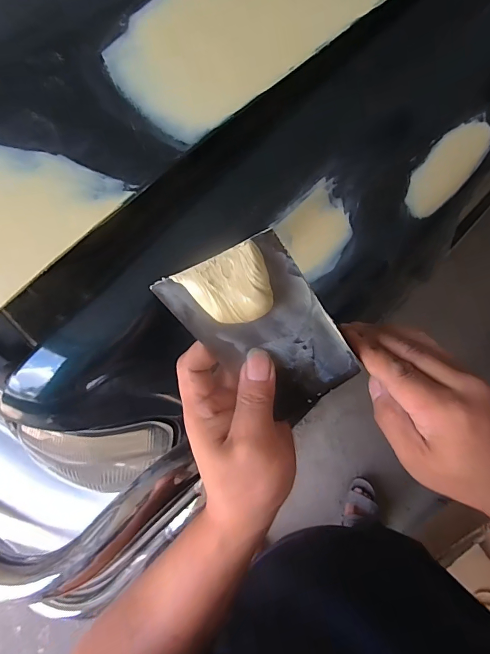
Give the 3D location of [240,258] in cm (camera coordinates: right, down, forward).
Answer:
(-0.2, -3.7, 21.9)

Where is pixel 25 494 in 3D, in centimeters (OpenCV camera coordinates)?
(-34.9, 26.8, 65.9)

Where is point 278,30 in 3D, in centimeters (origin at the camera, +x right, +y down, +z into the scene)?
(3.6, -30.5, 41.3)

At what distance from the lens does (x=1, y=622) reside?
1293 mm

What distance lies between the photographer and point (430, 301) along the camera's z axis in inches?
94.68

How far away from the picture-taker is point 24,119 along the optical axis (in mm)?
394

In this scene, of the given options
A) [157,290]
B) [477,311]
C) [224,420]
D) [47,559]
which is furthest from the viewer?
[477,311]

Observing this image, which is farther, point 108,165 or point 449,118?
point 449,118

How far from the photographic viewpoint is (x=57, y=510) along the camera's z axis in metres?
0.666

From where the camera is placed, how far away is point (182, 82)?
393 mm

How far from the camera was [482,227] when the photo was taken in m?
2.095

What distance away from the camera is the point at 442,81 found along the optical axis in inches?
20.34

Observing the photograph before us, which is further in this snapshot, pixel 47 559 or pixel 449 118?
pixel 449 118

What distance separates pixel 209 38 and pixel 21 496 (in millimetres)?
690

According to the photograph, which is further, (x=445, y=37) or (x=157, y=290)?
(x=445, y=37)

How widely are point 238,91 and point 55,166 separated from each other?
186 mm

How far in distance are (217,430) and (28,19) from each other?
0.478m

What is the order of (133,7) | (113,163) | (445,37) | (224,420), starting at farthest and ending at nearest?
(445,37), (133,7), (113,163), (224,420)

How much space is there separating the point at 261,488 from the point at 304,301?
115 mm

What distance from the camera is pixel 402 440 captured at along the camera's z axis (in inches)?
9.88

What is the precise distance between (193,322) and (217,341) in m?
0.020

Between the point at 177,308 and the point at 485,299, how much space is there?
2.392 meters

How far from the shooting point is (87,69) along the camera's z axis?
1.341 ft
